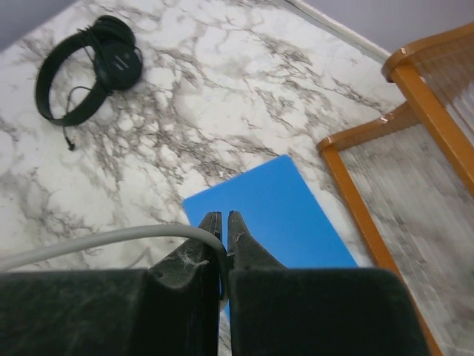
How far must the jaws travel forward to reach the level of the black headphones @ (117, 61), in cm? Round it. Approximately 33 centimeters
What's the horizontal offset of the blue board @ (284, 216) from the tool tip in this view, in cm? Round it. Right 6 centimeters
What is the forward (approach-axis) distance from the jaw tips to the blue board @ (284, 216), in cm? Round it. Approximately 12 centimeters
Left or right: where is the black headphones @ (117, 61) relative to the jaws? Left
